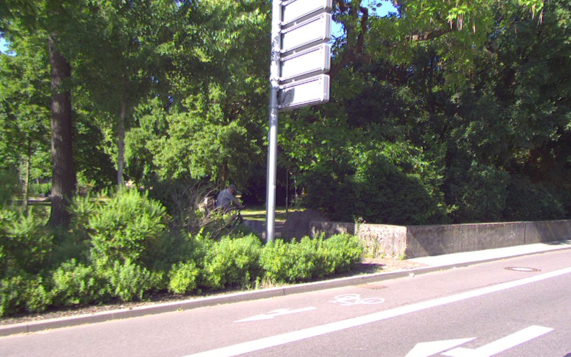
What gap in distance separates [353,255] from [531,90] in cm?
1223

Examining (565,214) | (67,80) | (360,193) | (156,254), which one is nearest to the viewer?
(156,254)

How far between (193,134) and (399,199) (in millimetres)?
15302

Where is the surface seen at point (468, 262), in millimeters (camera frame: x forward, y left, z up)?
(12316, -4497, -2013)

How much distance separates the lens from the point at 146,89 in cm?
1001

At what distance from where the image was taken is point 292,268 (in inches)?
338

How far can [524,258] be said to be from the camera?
13196 mm

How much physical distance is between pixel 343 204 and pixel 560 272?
5.44 m

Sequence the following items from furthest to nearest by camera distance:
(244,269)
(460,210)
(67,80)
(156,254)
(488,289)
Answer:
(460,210) → (67,80) → (488,289) → (244,269) → (156,254)

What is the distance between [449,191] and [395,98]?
20.4 feet

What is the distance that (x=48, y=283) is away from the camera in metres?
6.13

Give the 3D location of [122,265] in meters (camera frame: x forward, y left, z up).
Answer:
(6.85, 2.34, -1.20)

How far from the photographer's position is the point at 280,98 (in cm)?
1041

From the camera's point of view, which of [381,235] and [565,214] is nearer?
[381,235]

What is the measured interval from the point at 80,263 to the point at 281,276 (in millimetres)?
3489

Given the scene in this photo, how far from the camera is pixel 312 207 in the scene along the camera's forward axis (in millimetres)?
14372

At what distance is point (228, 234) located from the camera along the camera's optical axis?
934 cm

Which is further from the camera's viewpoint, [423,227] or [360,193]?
[360,193]

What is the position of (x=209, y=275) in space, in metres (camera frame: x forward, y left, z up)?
(7.58, 1.20, -1.46)

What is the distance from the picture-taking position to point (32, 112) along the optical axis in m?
26.5

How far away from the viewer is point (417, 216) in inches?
552

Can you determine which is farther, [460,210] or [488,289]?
[460,210]

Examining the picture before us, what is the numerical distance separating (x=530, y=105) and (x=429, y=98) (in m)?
6.48
